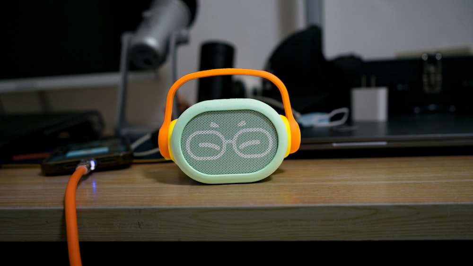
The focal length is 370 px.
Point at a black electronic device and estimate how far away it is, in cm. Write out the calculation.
Location: (89, 151)
Opposite edges: (41, 163), (132, 150)
Apparent span = sqrt((132 - 41)**2 + (163 - 150)**2) = 92 px
Actual span ~ 8.2 cm
Distance = focal length * actual span / apparent span = 370 * 8.2 / 92 = 33.0 cm
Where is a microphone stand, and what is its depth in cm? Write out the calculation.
Location: (124, 73)
Opposite edges: (115, 134), (183, 29)
Apparent span = sqrt((183 - 115)**2 + (134 - 29)**2) = 125 px
Actual span ~ 17.9 cm
Distance = focal length * actual span / apparent span = 370 * 17.9 / 125 = 53.0 cm
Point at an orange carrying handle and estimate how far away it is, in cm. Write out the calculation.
Location: (223, 72)
Opposite edges: (166, 105), (288, 101)
Apparent span = sqrt((288 - 166)**2 + (105 - 101)**2) = 122 px
Actual span ~ 9.3 cm
Distance = focal length * actual span / apparent span = 370 * 9.3 / 122 = 28.2 cm
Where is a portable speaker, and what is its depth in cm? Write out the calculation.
Location: (229, 133)
Opposite edges: (158, 138), (300, 131)
Apparent span = sqrt((300 - 158)**2 + (138 - 131)**2) = 142 px
Actual span ~ 10.5 cm
Distance = focal length * actual span / apparent span = 370 * 10.5 / 142 = 27.4 cm
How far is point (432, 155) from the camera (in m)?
0.332
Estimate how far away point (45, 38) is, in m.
0.588
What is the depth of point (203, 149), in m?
0.274
